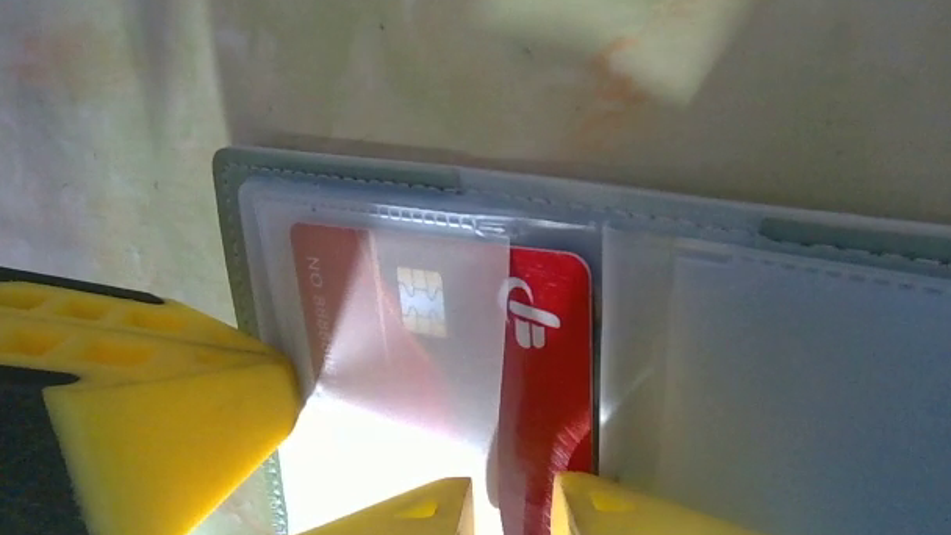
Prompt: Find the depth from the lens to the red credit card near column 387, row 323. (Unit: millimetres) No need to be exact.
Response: 103 mm

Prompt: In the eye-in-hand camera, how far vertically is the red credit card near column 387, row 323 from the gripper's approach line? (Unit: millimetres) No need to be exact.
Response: up: 20 mm

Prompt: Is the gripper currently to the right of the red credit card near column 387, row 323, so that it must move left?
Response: yes

